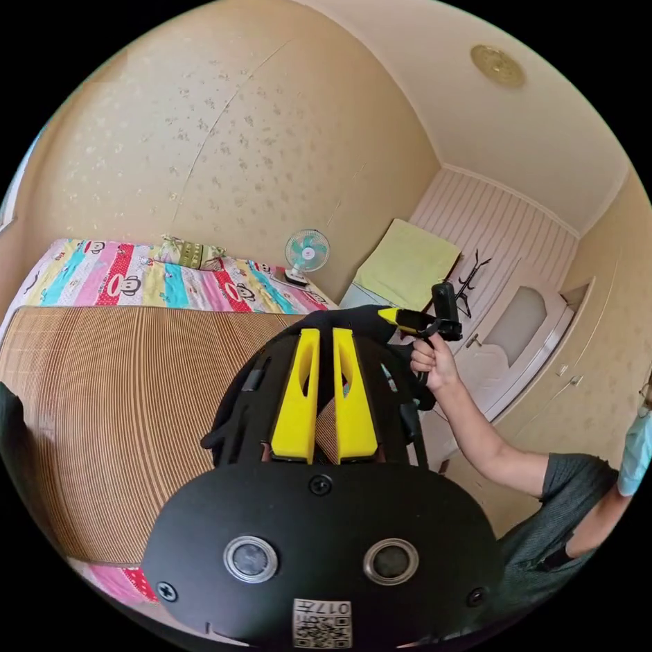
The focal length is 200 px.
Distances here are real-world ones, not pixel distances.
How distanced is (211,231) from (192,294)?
58.0 cm

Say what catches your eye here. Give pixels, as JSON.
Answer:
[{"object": "woven mat", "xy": [133, 402]}, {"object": "bed", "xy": [133, 281]}, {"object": "black pants", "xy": [355, 317]}]

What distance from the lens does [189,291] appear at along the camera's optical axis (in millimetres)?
731

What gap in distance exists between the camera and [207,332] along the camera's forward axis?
1.969 feet

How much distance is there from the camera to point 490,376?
145.2 centimetres

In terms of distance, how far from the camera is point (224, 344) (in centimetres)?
60.1

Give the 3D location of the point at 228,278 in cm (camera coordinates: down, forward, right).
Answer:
(-26.8, 99.6, -53.9)

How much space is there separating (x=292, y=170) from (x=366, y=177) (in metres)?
0.694

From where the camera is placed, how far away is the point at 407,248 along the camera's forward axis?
1.801 m

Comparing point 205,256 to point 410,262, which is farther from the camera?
point 410,262

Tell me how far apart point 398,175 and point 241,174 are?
1.461m

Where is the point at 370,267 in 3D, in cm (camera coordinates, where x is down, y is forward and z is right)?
(-62.7, 199.2, 46.8)

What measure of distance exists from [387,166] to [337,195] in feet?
2.042

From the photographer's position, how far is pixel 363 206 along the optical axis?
1.585 m

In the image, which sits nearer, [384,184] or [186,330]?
[186,330]

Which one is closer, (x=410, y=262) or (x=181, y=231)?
(x=181, y=231)

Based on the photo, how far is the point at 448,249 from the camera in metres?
1.582

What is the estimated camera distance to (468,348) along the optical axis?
160.2 cm
